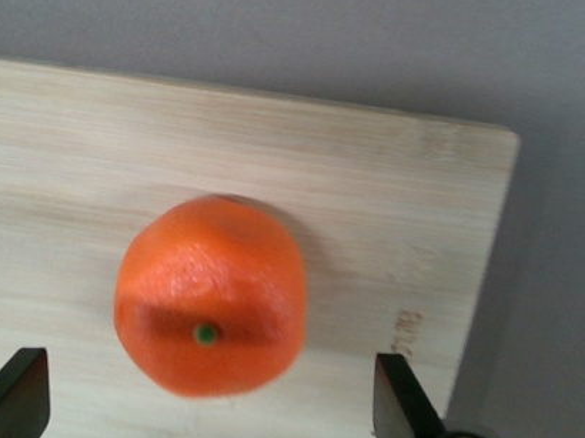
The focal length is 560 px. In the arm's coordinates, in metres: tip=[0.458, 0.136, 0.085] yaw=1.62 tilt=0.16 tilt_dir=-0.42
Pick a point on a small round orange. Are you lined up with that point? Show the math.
Small round orange: pixel (210, 294)
Where the gripper would land: (221, 341)
Offset right in the image ≈ -0.003 m
Offset up in the image ≈ 0.017 m
Image right, in the arm's axes = (cos(yaw), sin(yaw)) = (cos(1.62), sin(1.62)) = (-0.049, 0.999)
Image up, in the arm's axes = (-sin(yaw), cos(yaw)) = (-0.999, -0.049)
Move = offset right * image right + offset up * image up = -0.003 * (-0.049, 0.999) + 0.017 * (-0.999, -0.049) = (-0.017, -0.004) m
Goal = tip + move = (0.458, 0.136) + (-0.017, -0.004) = (0.441, 0.132) m
Distance to move = sqrt((-0.017)^2 + (-0.004)^2) = 0.017 m
Lined up (within 0.02 m)? 0.017 < 0.02, so yes
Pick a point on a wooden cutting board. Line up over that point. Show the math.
Wooden cutting board: pixel (73, 184)
Where the gripper would land: (221, 341)
Offset right in the image ≈ -0.068 m
Offset up in the image ≈ 0.041 m
Image right, in the arm's axes = (cos(yaw), sin(yaw)) = (cos(1.62), sin(1.62)) = (-0.049, 0.999)
Image up, in the arm's axes = (-sin(yaw), cos(yaw)) = (-0.999, -0.049)
Move = offset right * image right + offset up * image up = -0.068 * (-0.049, 0.999) + 0.041 * (-0.999, -0.049) = (-0.038, -0.070) m
Goal = tip + move = (0.458, 0.136) + (-0.038, -0.070) = (0.420, 0.066) m
Distance to move = sqrt((-0.038)^2 + (-0.070)^2) = 0.080 m
Lined up already (within 0.02 m)? 0.080 >= 0.02, so no
